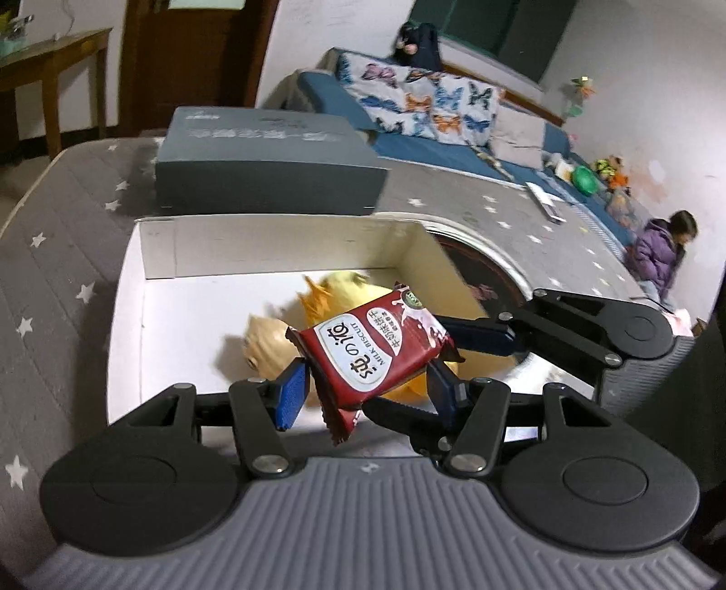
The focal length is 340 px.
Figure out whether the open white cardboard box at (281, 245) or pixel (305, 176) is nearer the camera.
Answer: Of pixel (305, 176) and the open white cardboard box at (281, 245), the one in front from the camera's view is the open white cardboard box at (281, 245).
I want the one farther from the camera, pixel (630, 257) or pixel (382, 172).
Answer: Looking at pixel (630, 257) and pixel (382, 172), the one further back is pixel (630, 257).
